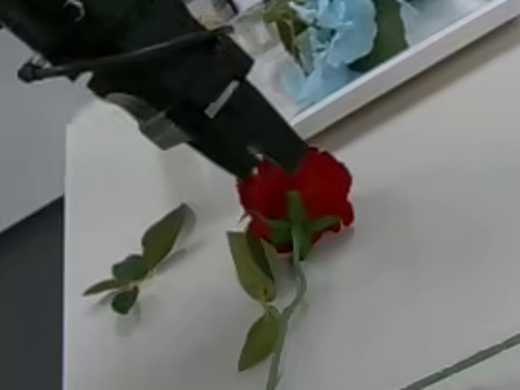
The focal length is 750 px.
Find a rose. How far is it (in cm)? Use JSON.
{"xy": [324, 189], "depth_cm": 57.5}
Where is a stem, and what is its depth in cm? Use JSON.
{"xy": [286, 316], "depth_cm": 57.8}
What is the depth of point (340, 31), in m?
0.693
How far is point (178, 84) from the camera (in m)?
0.448
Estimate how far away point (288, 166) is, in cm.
51.8
